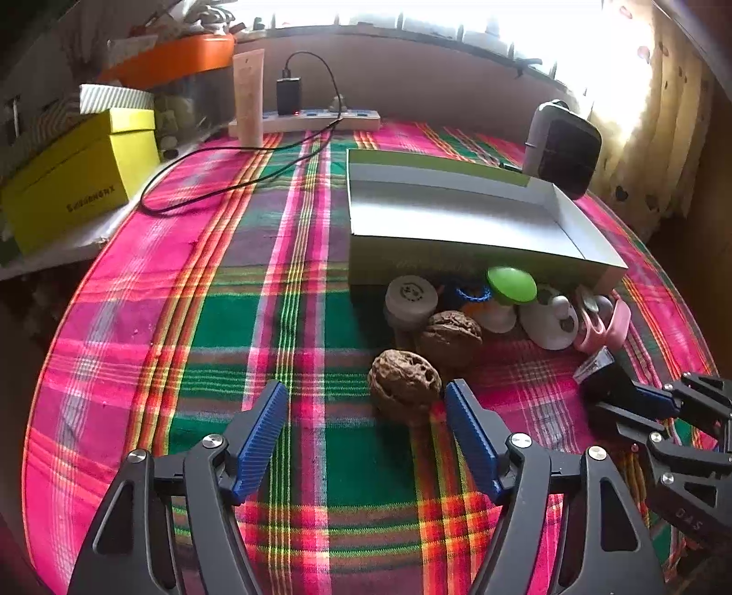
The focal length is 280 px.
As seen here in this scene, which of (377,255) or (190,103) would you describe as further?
(190,103)

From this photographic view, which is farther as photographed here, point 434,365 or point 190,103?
point 190,103

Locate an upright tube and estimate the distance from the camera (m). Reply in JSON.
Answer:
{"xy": [250, 96], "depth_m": 0.259}

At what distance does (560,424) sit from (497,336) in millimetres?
66

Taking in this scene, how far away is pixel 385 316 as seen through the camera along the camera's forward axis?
0.15m

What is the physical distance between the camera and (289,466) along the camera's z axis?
0.339ft

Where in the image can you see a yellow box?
(78, 183)

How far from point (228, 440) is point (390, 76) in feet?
2.22

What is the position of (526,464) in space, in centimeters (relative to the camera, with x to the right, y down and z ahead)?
(4.5, 4.3, 6.1)

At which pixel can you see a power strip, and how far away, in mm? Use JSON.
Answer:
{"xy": [320, 120], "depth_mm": 374}

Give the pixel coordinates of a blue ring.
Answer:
(471, 293)

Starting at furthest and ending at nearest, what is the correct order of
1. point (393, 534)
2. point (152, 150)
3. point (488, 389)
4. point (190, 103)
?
point (190, 103) > point (152, 150) > point (488, 389) > point (393, 534)

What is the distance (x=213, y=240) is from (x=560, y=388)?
25.9cm

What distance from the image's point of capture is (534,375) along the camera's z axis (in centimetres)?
13.9

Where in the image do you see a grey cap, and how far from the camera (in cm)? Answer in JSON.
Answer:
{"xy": [410, 300], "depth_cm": 14.2}

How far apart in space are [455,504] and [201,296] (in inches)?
7.04

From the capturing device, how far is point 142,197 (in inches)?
8.89

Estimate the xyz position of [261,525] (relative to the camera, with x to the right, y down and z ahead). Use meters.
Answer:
(-0.043, 0.087, 0.085)

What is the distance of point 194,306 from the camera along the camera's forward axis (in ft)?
0.49

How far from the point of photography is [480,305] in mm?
155

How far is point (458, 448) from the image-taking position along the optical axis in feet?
0.37

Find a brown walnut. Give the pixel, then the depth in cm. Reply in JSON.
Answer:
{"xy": [405, 387], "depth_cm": 10.5}

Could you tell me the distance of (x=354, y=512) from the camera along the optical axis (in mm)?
93
